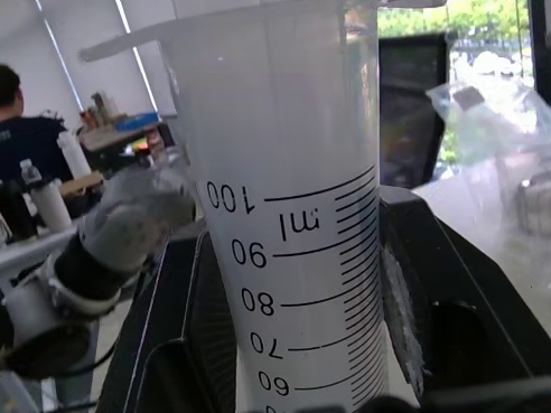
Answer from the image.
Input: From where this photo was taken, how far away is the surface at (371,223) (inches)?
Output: Depth: 3.0 inches.
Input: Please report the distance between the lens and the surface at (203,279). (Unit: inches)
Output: 2.8 inches, roughly.
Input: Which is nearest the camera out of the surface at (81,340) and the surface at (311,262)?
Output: The surface at (311,262), it seems.
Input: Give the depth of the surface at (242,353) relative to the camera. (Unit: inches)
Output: That's 3.4 inches.
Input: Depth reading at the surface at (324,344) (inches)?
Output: 3.2 inches from the camera.
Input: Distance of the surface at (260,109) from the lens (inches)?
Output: Close to 2.5 inches.
